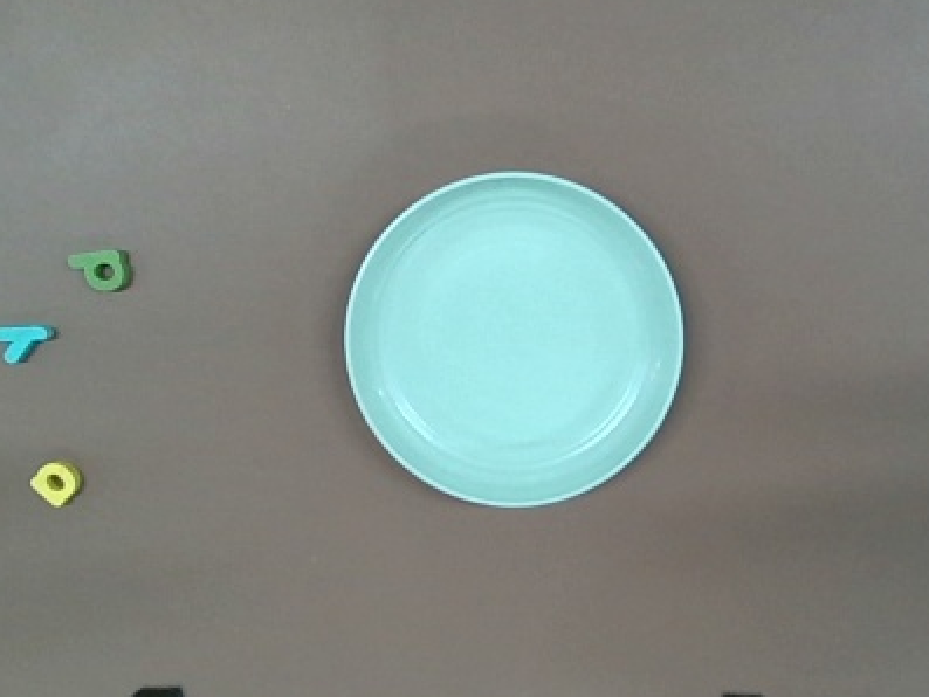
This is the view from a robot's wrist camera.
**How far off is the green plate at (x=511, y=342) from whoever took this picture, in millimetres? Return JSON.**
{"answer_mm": 551}

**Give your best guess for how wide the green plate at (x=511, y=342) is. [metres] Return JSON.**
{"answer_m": 0.199}

